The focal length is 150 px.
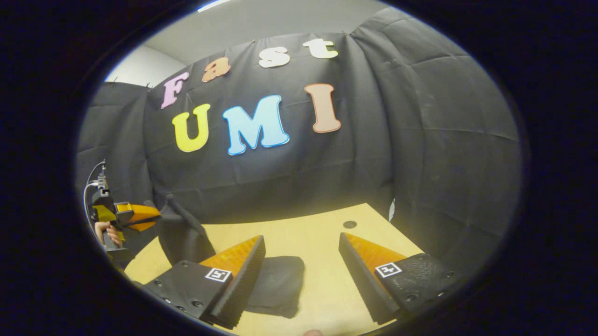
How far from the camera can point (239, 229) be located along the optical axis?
59.4 centimetres

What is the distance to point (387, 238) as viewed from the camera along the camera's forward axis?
384 mm

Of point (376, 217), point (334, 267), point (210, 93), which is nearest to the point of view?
point (334, 267)

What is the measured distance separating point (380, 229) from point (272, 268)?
15.31 inches

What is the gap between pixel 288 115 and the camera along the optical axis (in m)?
0.70

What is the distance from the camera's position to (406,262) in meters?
0.06

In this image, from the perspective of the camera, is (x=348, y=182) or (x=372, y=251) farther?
(x=348, y=182)

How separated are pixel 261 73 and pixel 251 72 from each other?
7.1cm

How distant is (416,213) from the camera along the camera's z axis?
555 mm

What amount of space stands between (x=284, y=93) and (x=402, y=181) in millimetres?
830

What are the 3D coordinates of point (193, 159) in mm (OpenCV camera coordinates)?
(-624, -83, 727)

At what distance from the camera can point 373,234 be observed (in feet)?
1.40

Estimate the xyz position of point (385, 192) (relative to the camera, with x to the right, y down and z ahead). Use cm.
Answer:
(53.1, 13.9, 80.2)

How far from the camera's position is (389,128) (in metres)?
0.70

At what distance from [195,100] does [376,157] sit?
3.844ft

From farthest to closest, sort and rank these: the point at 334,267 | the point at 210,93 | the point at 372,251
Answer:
the point at 210,93 → the point at 334,267 → the point at 372,251

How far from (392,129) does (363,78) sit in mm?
395

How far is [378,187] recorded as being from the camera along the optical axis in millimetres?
803

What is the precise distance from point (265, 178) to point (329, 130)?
43.1 cm

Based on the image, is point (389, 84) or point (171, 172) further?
point (171, 172)

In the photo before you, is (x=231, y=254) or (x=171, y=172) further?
(x=171, y=172)

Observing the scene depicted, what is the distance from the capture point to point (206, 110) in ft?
2.28

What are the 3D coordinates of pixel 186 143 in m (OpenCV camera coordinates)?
(-0.688, -0.202, 0.712)
